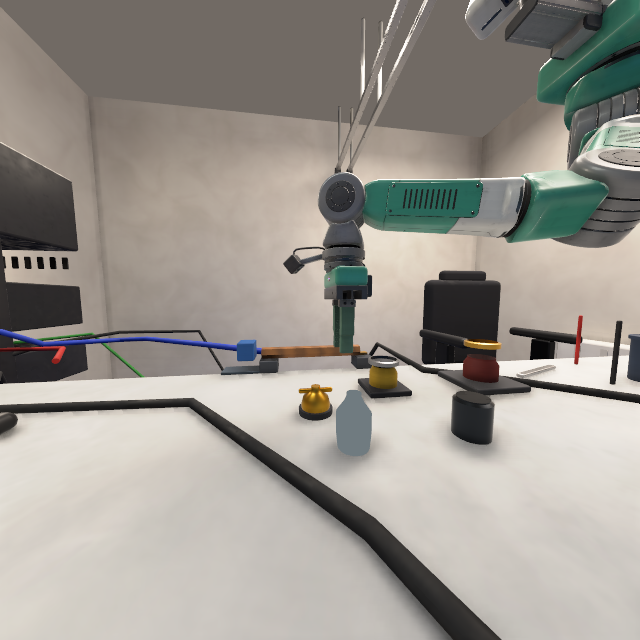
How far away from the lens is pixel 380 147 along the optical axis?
2.788m

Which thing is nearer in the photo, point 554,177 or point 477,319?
point 554,177

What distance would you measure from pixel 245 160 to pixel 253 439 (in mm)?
3098

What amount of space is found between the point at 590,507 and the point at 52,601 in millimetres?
443

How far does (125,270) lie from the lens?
252.3cm

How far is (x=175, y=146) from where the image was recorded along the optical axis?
97.83 inches

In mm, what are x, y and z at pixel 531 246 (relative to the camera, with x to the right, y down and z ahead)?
(2187, -760, 2384)

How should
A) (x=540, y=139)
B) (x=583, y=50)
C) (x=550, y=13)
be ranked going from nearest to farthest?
(x=550, y=13) < (x=583, y=50) < (x=540, y=139)

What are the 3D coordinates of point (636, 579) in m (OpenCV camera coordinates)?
(0.226, 0.185, 0.165)

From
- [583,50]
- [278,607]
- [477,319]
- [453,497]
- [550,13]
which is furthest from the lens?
[477,319]

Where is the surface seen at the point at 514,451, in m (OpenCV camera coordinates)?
(0.256, 0.173, 0.303)

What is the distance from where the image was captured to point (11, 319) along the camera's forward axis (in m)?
1.014

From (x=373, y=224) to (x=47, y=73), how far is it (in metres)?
3.444

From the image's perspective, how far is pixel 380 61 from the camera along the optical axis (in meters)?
1.442

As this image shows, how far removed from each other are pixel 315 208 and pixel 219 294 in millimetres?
1520

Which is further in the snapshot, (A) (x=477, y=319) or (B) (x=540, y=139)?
(B) (x=540, y=139)

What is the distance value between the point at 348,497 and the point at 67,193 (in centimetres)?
198.4

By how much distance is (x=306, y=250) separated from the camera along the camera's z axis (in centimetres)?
277.4

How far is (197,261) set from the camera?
2.616 meters

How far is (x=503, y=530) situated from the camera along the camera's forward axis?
0.655ft

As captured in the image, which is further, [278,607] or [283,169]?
[283,169]

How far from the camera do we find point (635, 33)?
1.298 feet

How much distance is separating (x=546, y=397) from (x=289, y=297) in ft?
8.226
